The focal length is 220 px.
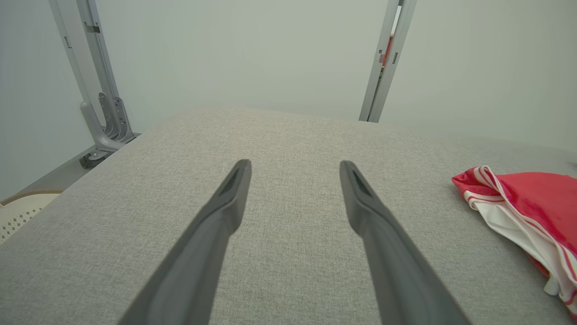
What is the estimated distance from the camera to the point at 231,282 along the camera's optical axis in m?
0.19

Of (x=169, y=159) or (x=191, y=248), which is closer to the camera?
(x=191, y=248)

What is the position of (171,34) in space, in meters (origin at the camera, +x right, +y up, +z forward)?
(-0.416, 0.426, 0.759)

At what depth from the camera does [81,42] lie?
76.8cm

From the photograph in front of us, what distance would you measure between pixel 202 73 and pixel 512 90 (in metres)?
1.11

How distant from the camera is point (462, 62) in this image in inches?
27.61

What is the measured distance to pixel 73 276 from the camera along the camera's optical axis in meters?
0.18

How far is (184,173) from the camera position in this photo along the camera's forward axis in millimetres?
301

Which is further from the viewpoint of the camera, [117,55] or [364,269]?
[117,55]

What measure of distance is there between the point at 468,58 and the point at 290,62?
58.1 cm

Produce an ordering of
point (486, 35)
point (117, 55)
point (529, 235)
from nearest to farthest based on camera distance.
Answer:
1. point (529, 235)
2. point (486, 35)
3. point (117, 55)

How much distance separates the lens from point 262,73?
79.4cm

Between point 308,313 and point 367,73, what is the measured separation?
2.467 feet

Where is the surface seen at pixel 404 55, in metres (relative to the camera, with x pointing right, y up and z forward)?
(0.380, 0.328, 0.713)

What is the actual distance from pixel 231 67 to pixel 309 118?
0.46m

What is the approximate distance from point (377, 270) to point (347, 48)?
2.551 feet

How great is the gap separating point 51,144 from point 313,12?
3.202 feet

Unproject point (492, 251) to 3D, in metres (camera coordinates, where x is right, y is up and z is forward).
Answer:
(0.222, -0.106, 0.228)

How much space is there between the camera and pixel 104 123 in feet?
3.09

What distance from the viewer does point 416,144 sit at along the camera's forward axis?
16.32 inches

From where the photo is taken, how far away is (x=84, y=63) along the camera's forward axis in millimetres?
797

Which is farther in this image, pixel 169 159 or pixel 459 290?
pixel 169 159

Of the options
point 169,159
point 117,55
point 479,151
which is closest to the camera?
point 169,159
